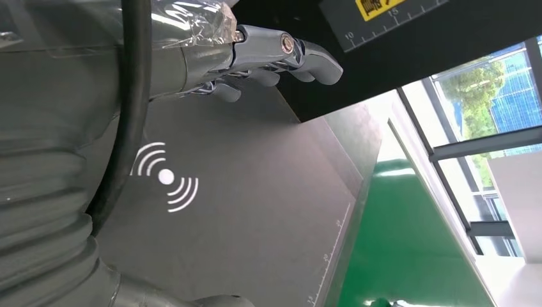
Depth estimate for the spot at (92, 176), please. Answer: 16.4 cm
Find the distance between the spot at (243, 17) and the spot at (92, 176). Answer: 19.9 cm
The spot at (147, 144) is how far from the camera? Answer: 19.3 cm
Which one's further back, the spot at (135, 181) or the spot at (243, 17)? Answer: the spot at (243, 17)
